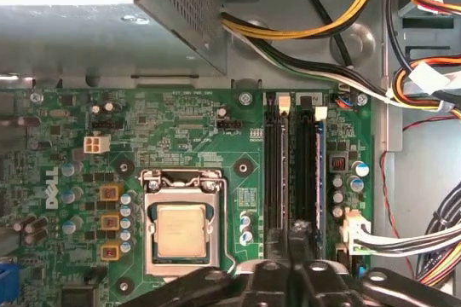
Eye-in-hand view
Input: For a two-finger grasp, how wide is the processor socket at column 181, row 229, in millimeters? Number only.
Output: 31
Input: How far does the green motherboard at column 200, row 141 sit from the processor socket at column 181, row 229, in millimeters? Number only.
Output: 54
